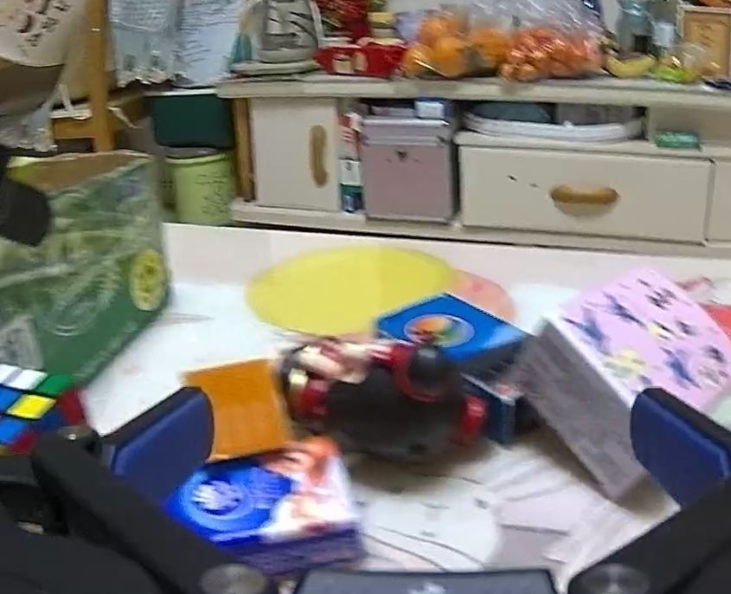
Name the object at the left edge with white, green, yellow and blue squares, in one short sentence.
It is a Rubik's cube-style puzzle.
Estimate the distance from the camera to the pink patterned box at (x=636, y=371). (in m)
0.213 meters
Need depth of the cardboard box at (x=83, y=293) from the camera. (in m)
0.322 meters
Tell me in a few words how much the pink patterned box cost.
Can't tell from the photo.
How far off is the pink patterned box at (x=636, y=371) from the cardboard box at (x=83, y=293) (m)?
0.271 meters
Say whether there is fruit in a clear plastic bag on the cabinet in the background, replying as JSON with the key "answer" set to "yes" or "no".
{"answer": "yes"}
